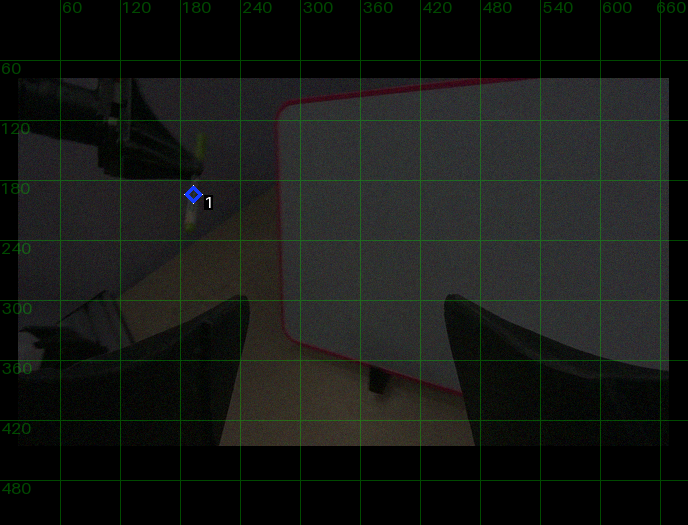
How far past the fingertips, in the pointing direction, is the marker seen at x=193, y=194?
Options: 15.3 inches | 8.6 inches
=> 8.6 inches
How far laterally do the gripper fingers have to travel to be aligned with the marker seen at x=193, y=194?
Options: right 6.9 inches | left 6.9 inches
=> left 6.9 inches
